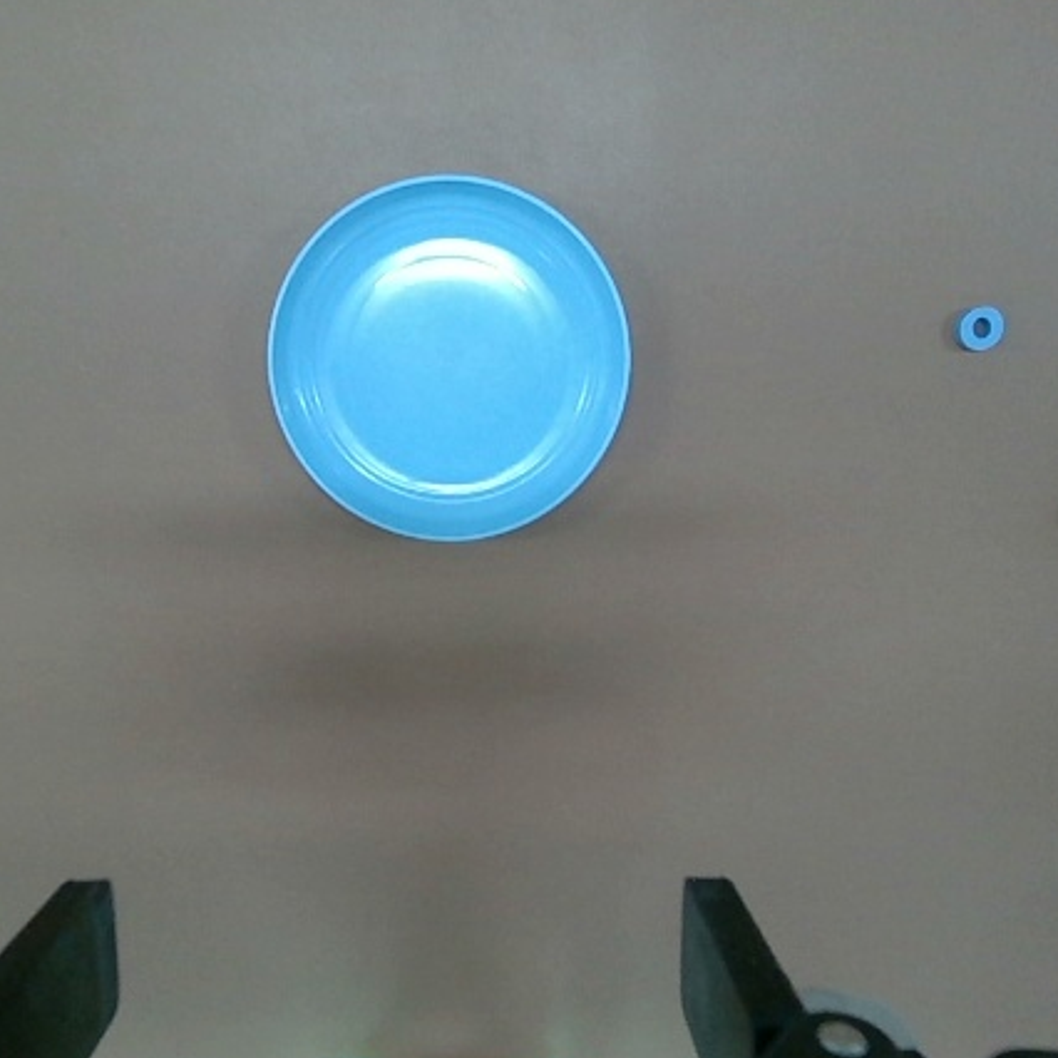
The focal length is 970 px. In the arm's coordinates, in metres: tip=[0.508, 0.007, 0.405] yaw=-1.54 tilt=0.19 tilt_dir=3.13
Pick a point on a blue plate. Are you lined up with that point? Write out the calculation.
Blue plate: pixel (450, 339)
Where the gripper would land: (448, 448)
Offset right in the image ~ 0.003 m
Offset up in the image ~ 0.061 m
Image right, in the arm's axes = (cos(yaw), sin(yaw)) = (cos(-1.54), sin(-1.54)) = (0.031, -1.000)
Image up, in the arm's axes = (-sin(yaw), cos(yaw)) = (1.000, 0.031)
Move = offset right * image right + offset up * image up = 0.003 * (0.031, -1.000) + 0.061 * (1.000, 0.031) = (0.061, -0.001) m
New position = tip + move = (0.508, 0.007) + (0.061, -0.001) = (0.569, 0.006) m
Distance to move = sqrt(0.061**2 + (-0.001)**2) = 0.061 m
Lined up (within 0.02 m)? 0.061 >= 0.02, so no
